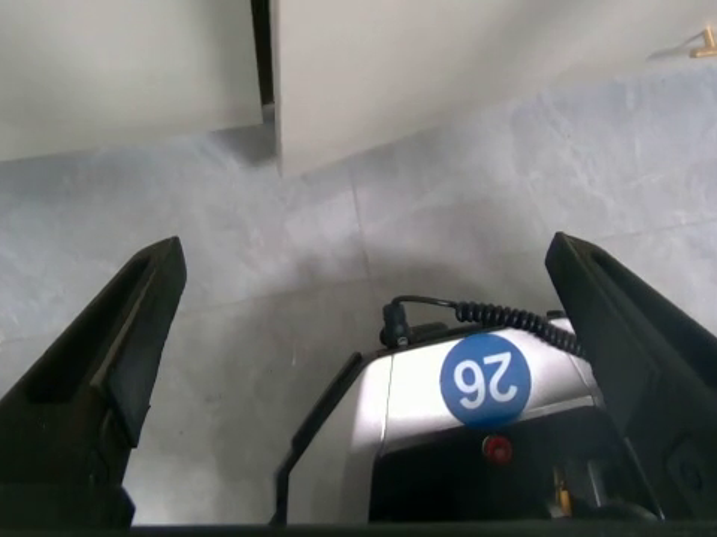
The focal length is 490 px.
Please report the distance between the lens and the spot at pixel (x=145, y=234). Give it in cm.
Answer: 70.2
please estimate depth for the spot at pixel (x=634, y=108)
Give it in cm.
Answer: 85.9
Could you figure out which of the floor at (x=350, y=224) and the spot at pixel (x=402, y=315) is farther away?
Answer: floor at (x=350, y=224)
